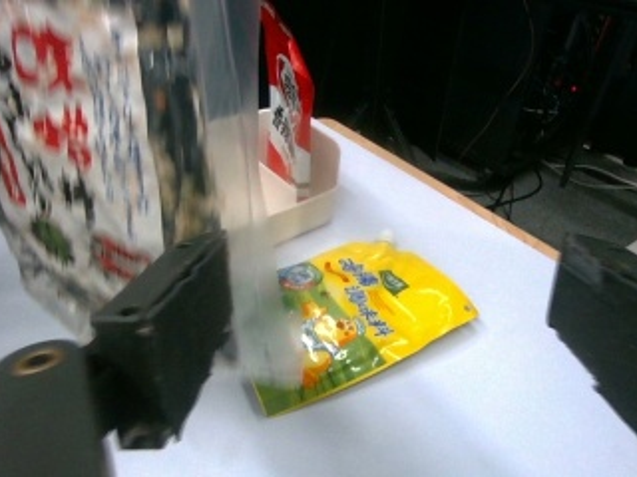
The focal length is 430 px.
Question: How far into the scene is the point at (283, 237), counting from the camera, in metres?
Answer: 0.46 metres.

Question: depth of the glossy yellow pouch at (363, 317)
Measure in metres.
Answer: 0.37 metres.

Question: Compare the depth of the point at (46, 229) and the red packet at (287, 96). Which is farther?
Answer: The red packet at (287, 96).

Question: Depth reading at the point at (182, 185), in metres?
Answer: 0.16 metres.

